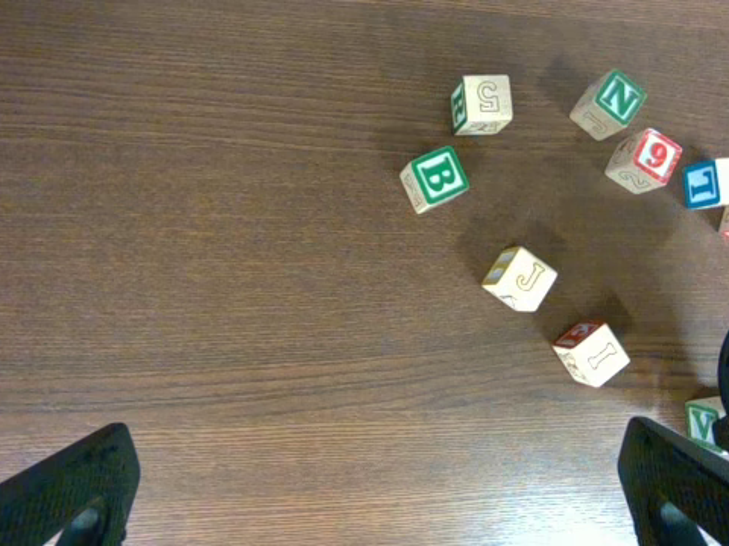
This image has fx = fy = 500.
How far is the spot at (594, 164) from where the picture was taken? Close to 0.355 m.
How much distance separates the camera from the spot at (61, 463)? Its depth is about 0.076 m.
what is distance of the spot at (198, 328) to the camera About 0.315 m.
